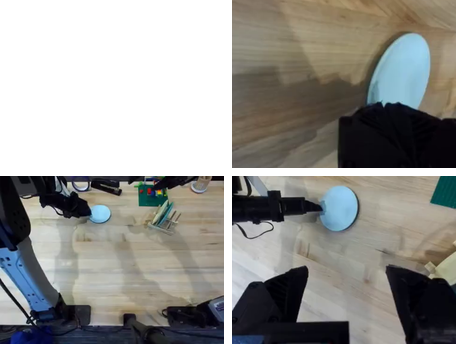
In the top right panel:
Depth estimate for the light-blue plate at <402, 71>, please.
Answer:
24.0 cm
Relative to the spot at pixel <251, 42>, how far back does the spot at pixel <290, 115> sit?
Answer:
3.3 cm
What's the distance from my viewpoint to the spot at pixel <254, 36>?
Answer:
12.2 cm
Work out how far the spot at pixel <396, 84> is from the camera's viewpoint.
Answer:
23.9 cm
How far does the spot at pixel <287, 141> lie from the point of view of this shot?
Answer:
16.0 cm
